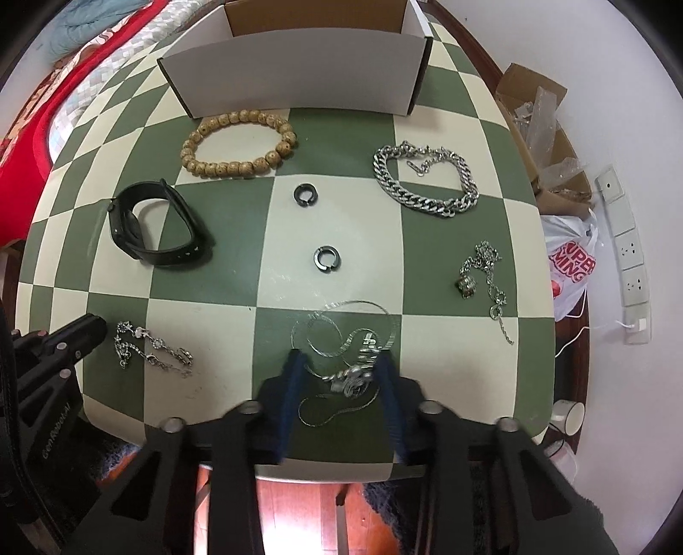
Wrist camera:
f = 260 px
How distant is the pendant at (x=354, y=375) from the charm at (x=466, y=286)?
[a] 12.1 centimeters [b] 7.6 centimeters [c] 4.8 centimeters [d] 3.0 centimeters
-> b
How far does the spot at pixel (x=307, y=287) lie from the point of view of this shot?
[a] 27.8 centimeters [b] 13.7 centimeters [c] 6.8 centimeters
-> b
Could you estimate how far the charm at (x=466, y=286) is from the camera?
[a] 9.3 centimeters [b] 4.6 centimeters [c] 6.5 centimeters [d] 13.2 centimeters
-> d
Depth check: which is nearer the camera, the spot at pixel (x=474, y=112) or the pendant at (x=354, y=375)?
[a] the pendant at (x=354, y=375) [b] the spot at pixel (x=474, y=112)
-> a
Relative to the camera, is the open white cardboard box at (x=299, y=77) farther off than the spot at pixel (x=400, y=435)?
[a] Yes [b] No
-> a
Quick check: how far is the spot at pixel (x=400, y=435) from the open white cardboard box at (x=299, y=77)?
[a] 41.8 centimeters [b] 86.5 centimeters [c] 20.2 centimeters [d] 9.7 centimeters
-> c
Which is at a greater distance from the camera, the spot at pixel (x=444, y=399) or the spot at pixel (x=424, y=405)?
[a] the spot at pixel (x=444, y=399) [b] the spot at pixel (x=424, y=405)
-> a
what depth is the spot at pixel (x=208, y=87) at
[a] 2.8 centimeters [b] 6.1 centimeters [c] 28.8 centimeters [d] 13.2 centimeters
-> d
